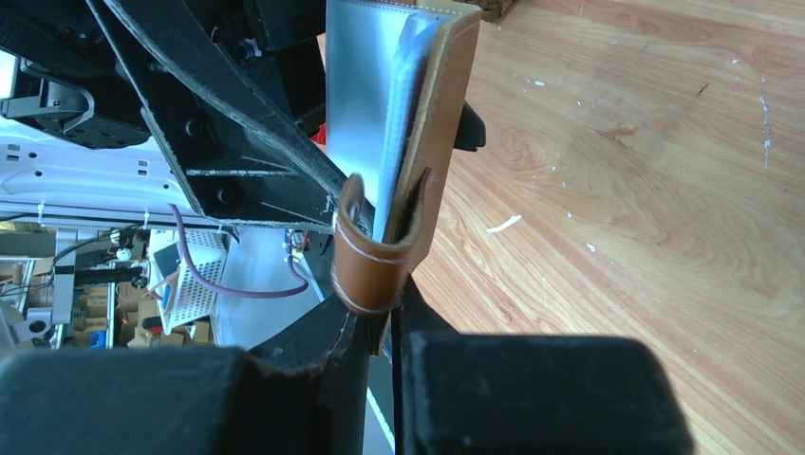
Looking through the camera, the leather cover at pixel x=373, y=264 is about 4 in away.
